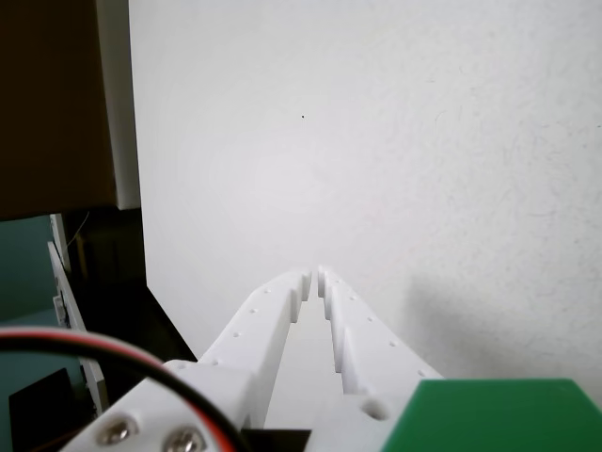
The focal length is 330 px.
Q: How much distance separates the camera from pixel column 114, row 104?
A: Approximately 62.5 cm.
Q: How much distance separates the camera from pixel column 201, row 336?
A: Approximately 38.7 cm.
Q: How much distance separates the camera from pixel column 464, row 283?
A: Approximately 14.1 cm.
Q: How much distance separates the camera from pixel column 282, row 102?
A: Approximately 20.4 cm.
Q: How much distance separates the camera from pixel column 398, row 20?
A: Approximately 13.9 cm.
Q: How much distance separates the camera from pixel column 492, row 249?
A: Approximately 12.9 cm.
